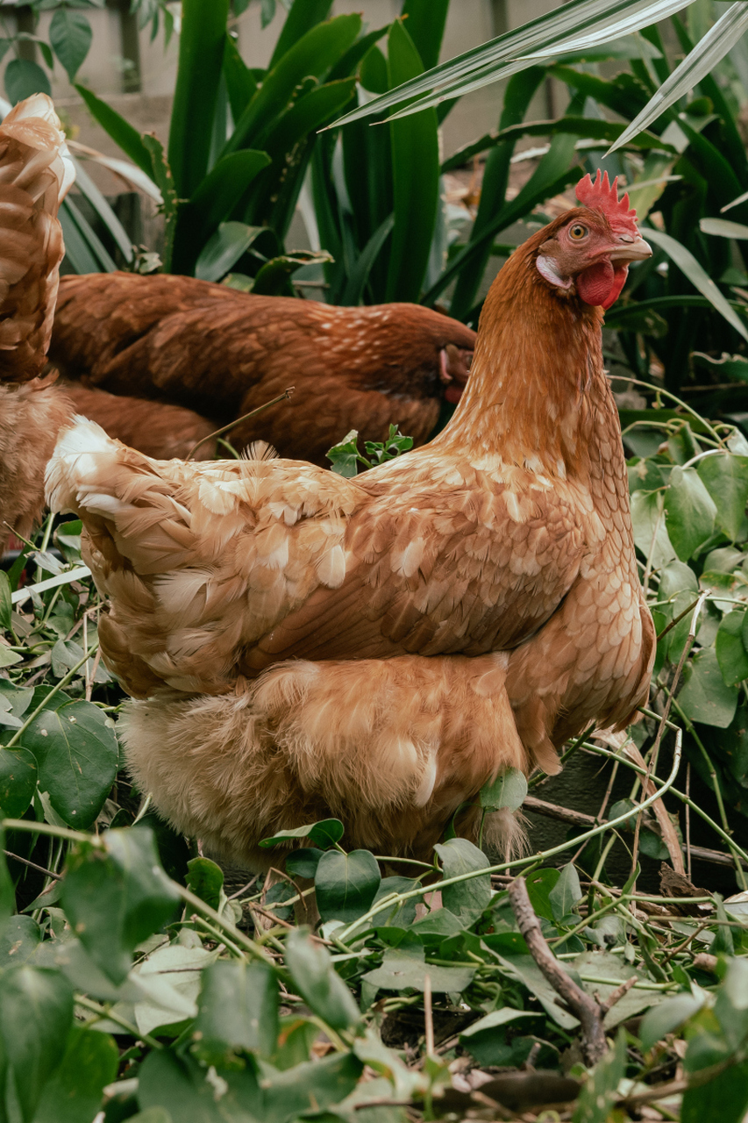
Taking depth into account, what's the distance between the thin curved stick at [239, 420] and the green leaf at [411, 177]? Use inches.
Roughly 19.4 inches
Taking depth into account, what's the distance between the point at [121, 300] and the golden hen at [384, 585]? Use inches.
Roughly 21.6 inches
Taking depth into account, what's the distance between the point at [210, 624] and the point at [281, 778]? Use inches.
Roughly 3.7 inches
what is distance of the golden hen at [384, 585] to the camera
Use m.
Roughly 0.799 meters
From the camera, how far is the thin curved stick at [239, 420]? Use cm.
Roughly 96.2 centimeters
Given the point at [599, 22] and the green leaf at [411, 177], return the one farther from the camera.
The green leaf at [411, 177]
